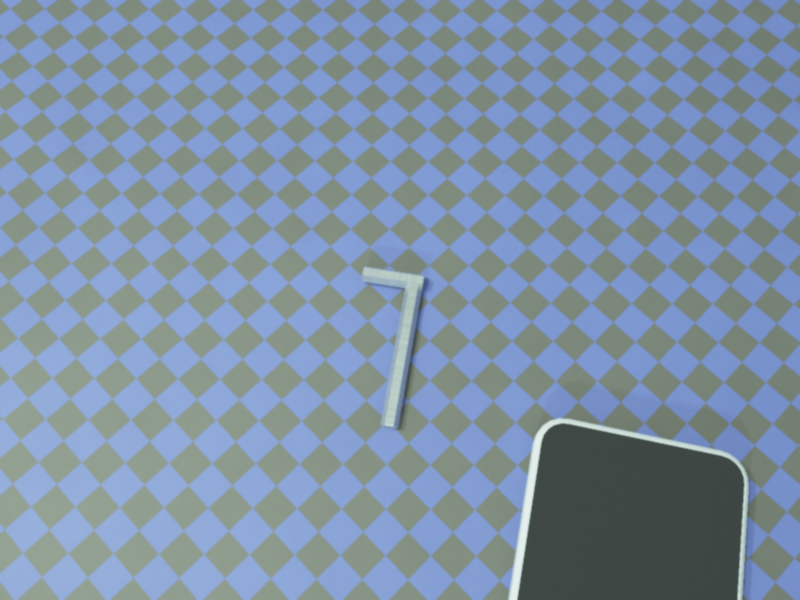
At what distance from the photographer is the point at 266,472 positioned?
298 mm

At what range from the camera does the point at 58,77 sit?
0.36 m

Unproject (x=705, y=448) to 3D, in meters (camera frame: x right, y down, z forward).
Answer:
(0.109, 0.053, 0.294)

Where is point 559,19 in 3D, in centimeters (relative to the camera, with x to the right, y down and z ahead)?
(7.2, -12.7, 37.2)

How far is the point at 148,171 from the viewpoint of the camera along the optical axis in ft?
1.13

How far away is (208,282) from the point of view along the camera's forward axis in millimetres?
325

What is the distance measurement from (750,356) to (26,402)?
274 mm

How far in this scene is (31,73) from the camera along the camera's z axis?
14.26 inches

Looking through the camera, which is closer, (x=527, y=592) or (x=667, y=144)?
(x=527, y=592)

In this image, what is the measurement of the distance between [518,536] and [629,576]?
3.9 centimetres

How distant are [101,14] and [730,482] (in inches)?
12.94

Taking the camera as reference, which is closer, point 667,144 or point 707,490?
point 707,490

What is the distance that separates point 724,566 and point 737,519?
0.66 inches

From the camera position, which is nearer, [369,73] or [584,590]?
[584,590]

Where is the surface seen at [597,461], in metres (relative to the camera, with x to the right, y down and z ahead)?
(0.070, 0.057, 0.291)

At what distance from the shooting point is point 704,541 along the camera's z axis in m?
0.28

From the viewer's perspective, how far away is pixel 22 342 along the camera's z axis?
1.038 ft

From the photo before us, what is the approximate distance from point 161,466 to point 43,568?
5.1 centimetres

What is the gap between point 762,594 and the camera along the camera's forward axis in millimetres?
283

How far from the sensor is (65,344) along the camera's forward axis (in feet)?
1.04

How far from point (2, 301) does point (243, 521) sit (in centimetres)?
13.1
